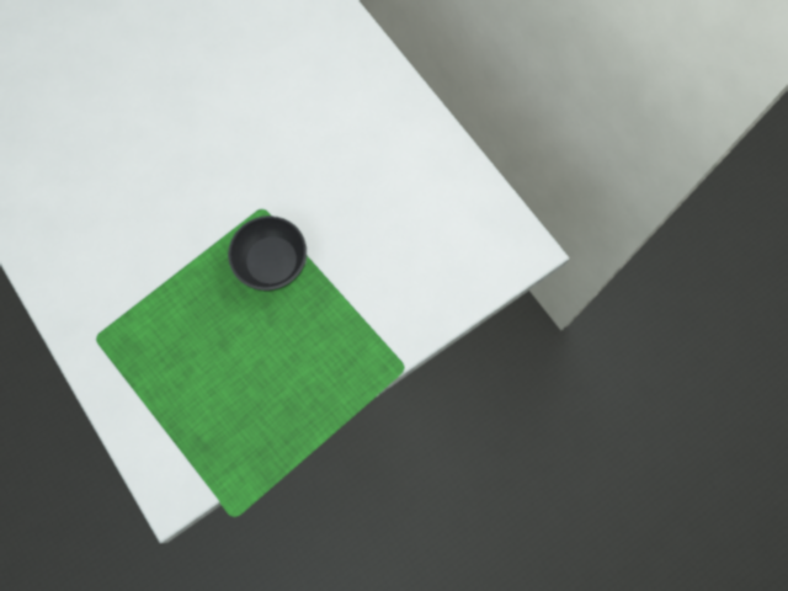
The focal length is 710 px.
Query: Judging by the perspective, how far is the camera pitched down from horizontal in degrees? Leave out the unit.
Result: 73
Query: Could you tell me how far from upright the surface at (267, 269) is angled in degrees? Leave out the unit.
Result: 90
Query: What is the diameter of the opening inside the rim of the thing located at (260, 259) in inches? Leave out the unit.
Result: 3
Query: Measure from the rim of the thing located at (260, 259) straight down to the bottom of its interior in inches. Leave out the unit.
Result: 1
